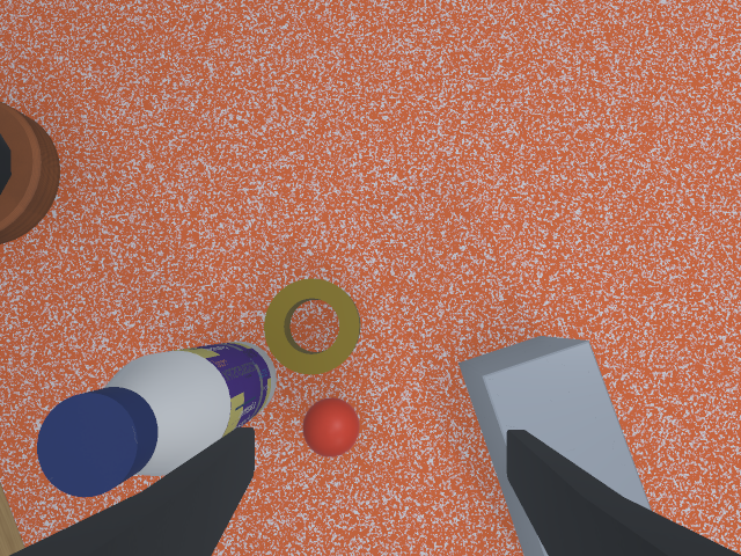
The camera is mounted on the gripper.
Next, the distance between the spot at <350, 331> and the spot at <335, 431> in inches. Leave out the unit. 2.2
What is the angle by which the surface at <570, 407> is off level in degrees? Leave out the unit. 0
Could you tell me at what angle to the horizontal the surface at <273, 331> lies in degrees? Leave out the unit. 0
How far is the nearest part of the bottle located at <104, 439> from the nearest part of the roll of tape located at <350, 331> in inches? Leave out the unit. 0.3
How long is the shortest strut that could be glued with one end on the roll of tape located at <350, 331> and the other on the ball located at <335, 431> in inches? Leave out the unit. 0.6
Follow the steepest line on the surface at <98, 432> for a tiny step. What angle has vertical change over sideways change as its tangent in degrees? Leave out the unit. 0
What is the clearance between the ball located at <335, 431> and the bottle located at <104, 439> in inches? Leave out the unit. 0.9
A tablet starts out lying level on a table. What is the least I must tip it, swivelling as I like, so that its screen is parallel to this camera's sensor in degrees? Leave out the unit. 5
